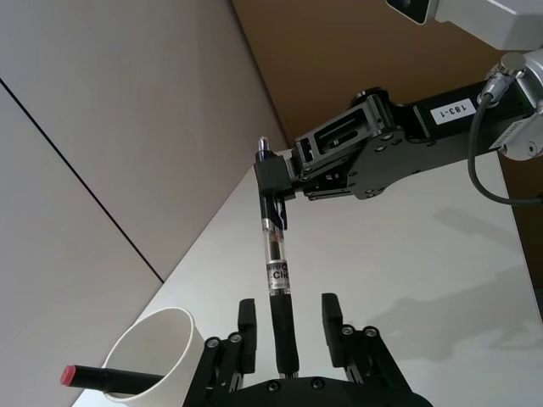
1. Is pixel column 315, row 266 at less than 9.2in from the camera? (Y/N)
N
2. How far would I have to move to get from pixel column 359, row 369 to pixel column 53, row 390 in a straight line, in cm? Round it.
About 42cm
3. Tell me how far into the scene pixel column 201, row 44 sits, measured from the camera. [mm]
About 675mm
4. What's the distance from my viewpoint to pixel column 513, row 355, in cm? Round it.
About 28cm
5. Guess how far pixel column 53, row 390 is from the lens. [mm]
About 389mm
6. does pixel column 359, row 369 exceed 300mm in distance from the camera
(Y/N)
N
